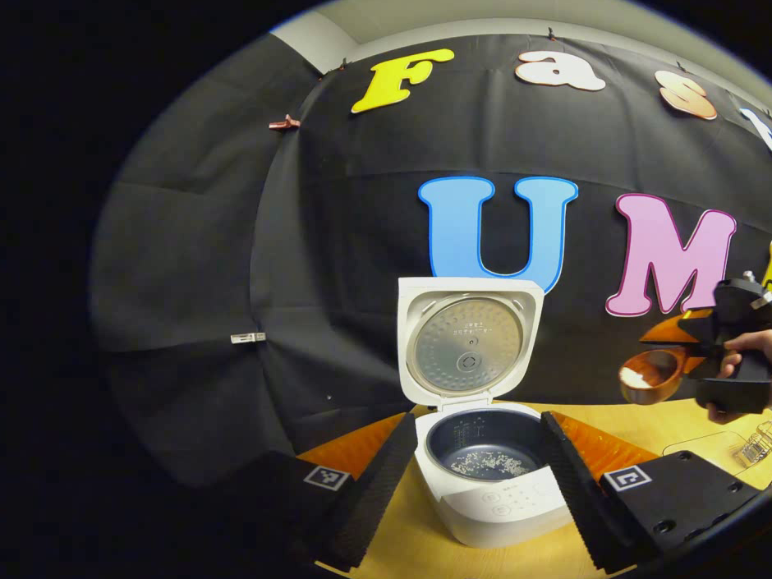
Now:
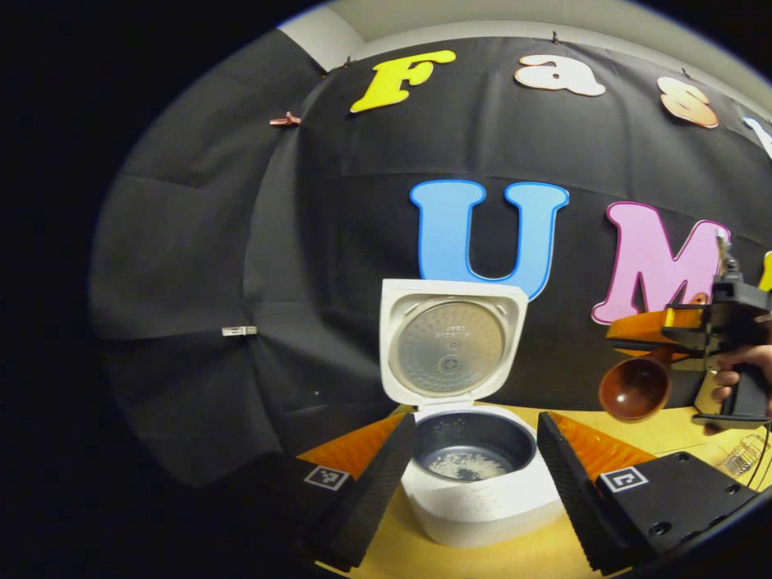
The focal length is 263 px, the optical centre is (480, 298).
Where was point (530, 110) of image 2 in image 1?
[534, 106]
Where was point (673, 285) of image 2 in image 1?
[684, 274]
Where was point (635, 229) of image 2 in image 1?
[644, 220]
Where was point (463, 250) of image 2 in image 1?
[475, 247]
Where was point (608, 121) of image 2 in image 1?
[611, 115]
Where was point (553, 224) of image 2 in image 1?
[564, 217]
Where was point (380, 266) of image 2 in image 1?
[390, 266]
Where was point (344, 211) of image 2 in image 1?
[351, 212]
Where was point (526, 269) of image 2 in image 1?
[539, 263]
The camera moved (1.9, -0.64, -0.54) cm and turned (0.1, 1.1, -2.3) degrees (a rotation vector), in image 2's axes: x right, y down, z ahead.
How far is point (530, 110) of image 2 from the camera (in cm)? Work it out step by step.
Match in image 1: (534, 106)
Lens distortion: too large to triangulate
Depth ~ 45.3 cm
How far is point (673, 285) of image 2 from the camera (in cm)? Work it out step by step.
Match in image 1: (684, 274)
Lens distortion: too large to triangulate
Depth ~ 50.1 cm
